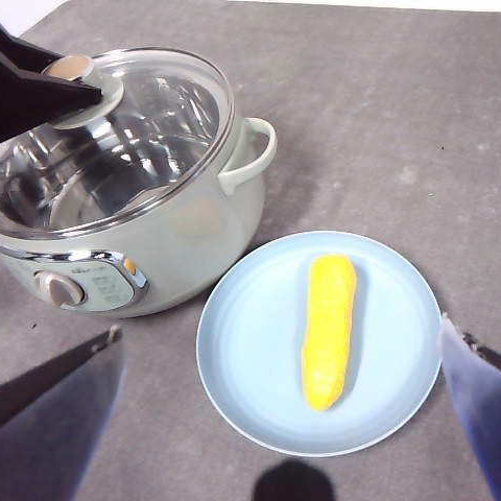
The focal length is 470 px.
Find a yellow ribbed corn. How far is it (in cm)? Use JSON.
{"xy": [325, 352], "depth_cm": 35.7}
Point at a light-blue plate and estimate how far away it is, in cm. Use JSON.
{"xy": [253, 318], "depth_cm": 41.8}
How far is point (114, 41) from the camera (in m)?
0.79
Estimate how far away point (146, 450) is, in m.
0.37
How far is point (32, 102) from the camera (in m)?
0.36
